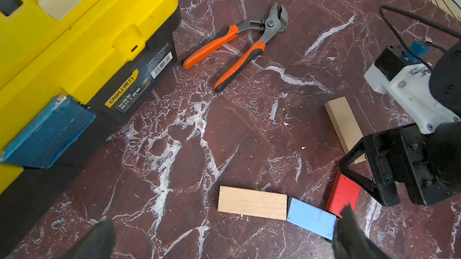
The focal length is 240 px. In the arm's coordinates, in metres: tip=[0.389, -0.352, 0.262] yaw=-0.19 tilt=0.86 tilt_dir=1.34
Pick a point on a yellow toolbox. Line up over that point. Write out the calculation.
Yellow toolbox: pixel (12, 30)
Where the gripper would land: (214, 207)
Error right in the image ≈ -0.170 m
Error up in the image ≈ 0.130 m
Image right, in the arm's axes = (cos(yaw), sin(yaw)) = (cos(-0.19), sin(-0.19)) = (0.982, -0.189)
Image up, in the arm's axes = (-sin(yaw), cos(yaw)) = (0.189, 0.982)
Move = error right · image right + error up · image up = -0.170 · (0.982, -0.189) + 0.130 · (0.189, 0.982) = (-0.142, 0.160) m
Goal = tip + move = (0.389, -0.352) + (-0.142, 0.160) = (0.247, -0.192) m
Distance to move = √((-0.142)² + 0.160²) = 0.214 m
Lined up to begin with (within 0.02 m)? 0.214 ≥ 0.02, so no
